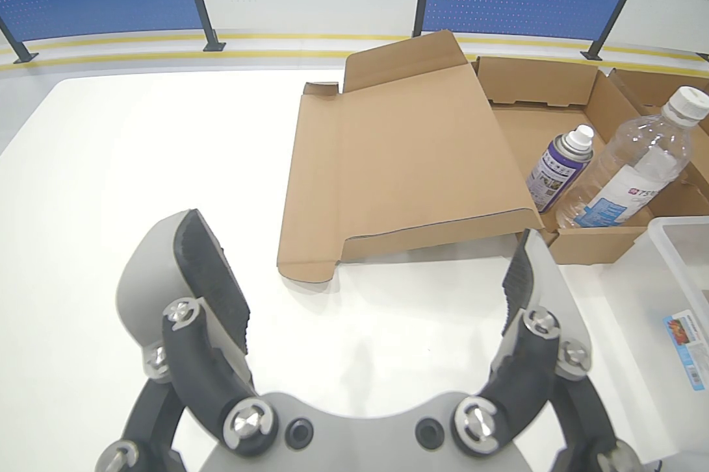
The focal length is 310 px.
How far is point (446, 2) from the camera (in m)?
2.039
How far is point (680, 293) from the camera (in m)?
0.235
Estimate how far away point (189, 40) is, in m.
2.184
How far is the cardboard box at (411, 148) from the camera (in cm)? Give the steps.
Actual span ≈ 26.8 cm
Edge pixels: (289, 179), (499, 127)
Span in the image = √((499 − 289)² + (179 − 127)²) = 216 px
Distance from the camera = focal length × actual span / span in the image = 310 × 26.8 / 216 = 38.5 cm
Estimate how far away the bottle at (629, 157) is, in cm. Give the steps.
Actual span ≈ 6.3 cm
Edge pixels: (610, 141), (664, 186)
Span in the image = √((664 − 610)² + (186 − 141)²) = 70 px
Distance from the camera = focal length × actual span / span in the image = 310 × 6.3 / 70 = 27.9 cm
